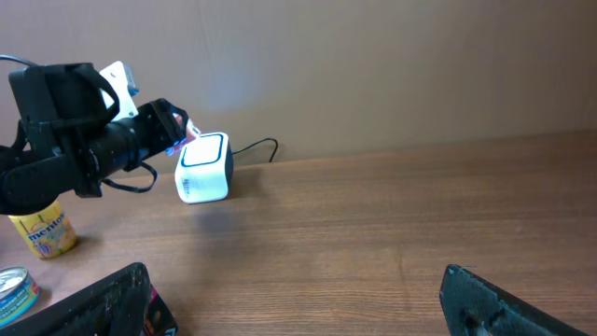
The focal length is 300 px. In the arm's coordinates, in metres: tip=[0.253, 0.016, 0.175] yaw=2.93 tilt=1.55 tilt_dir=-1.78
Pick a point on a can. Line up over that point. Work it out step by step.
Can: pixel (20, 289)
Going straight down, the gripper lands: below the picture
Error right in the picture ≈ -0.353 m
Error up in the picture ≈ 0.184 m
Picture right, in the arm's axes = (cos(yaw), sin(yaw)) = (cos(2.93), sin(2.93)) = (-0.978, 0.210)
Picture up, in the arm's axes = (-sin(yaw), cos(yaw)) = (-0.210, -0.978)
Move = error right × picture right + error up × picture up = -0.353 × (-0.978, 0.210) + 0.184 × (-0.210, -0.978) = (0.307, -0.254) m
Goal = tip + move = (0.253, 0.016) + (0.307, -0.254) = (0.560, -0.238) m
Length of the move = √(0.307² + (-0.254)²) = 0.398 m
Lined up before the move (within 0.02 m)? 0.398 ≥ 0.02, so no
